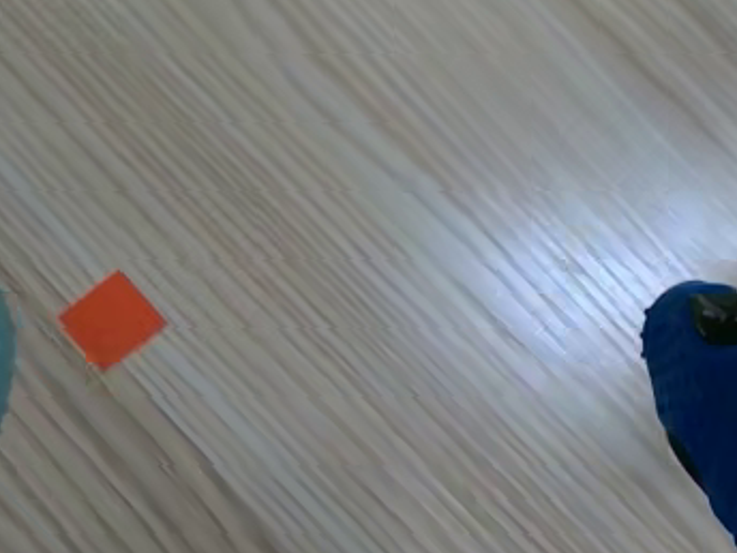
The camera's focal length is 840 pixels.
Query: In this picture, how far from the camera is point (630, 425)?
Result: 22.7 centimetres
Query: In this picture, how far from the camera is point (729, 69)?
Result: 24.8 centimetres
Query: In this picture, how far from the camera is point (695, 294)?
Result: 10.7 centimetres
Query: In this picture, how far from the camera is point (723, 166)?
Result: 24.3 centimetres
